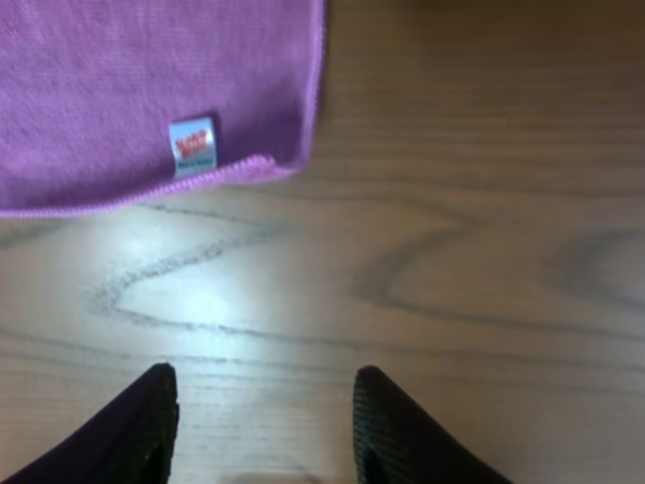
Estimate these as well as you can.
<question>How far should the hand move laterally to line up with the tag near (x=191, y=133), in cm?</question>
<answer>Roughly 3.2 centimetres to the left.</answer>
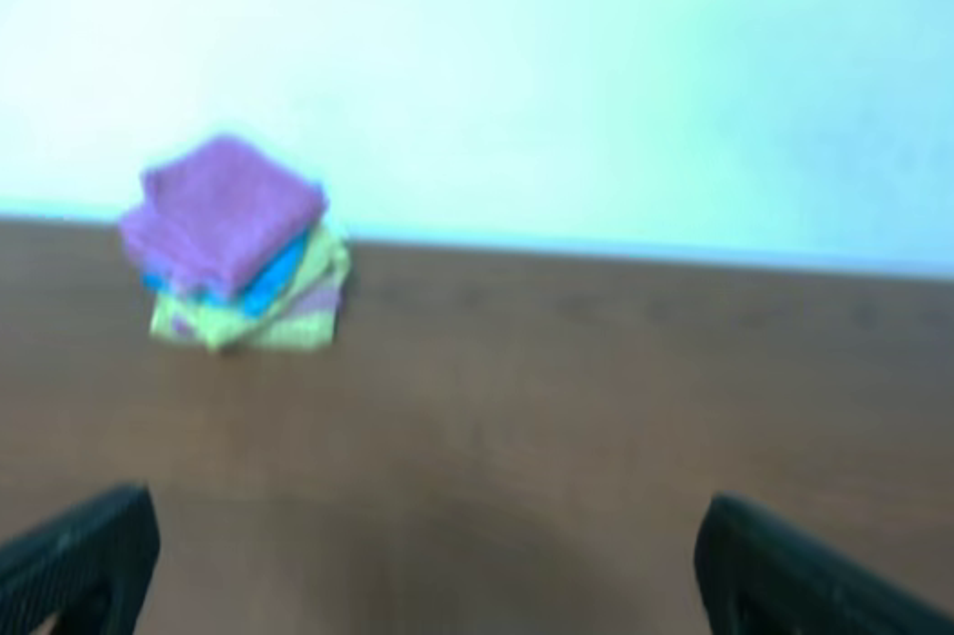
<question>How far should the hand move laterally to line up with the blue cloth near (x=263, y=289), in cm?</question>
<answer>Roughly 13.9 centimetres to the left.</answer>
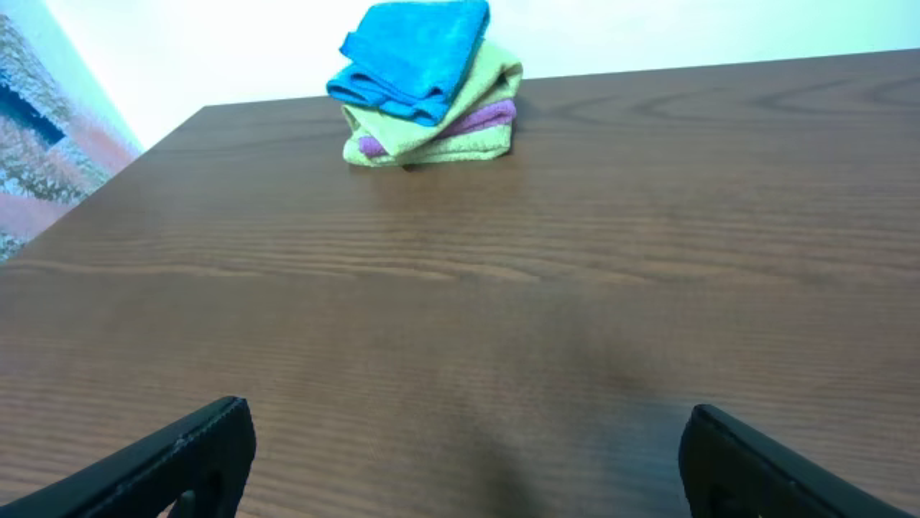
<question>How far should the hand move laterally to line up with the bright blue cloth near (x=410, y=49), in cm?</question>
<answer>Roughly 5.0 centimetres to the left.</answer>
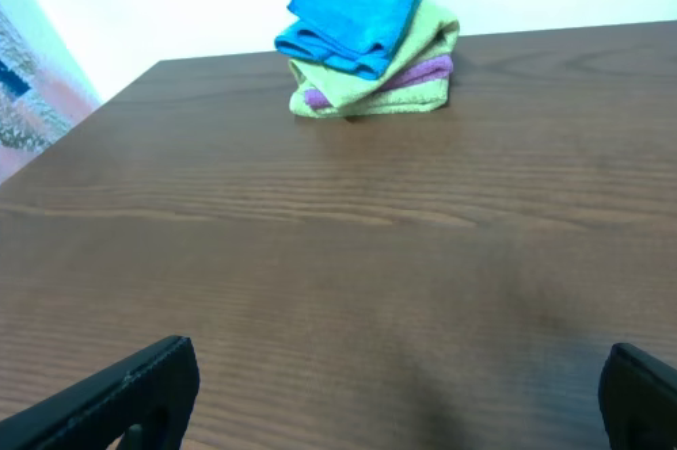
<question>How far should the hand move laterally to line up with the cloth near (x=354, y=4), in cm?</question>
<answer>Roughly 4.1 centimetres to the left.</answer>
